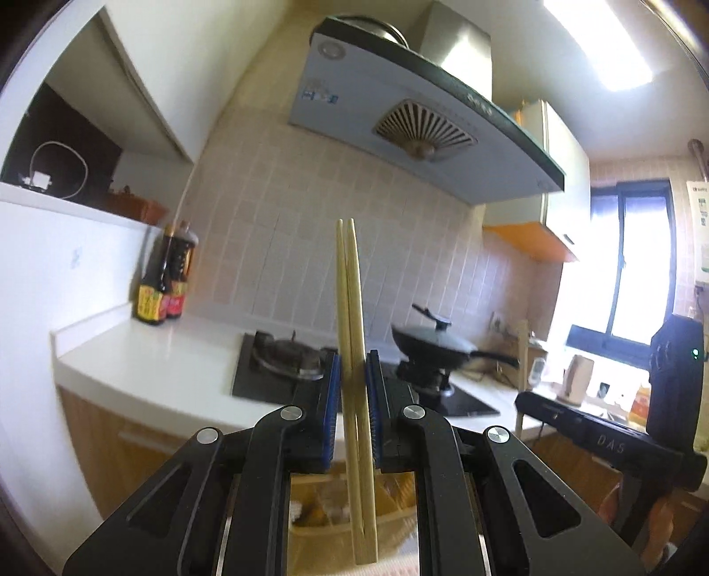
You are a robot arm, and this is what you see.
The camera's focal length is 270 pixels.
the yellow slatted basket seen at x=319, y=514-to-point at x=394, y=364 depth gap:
29.9 inches
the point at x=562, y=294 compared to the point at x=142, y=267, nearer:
the point at x=142, y=267
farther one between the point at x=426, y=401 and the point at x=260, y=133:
the point at x=260, y=133
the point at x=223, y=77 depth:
23.7 inches
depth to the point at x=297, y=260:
37.4 inches
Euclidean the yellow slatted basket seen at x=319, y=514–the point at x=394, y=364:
30.8 inches
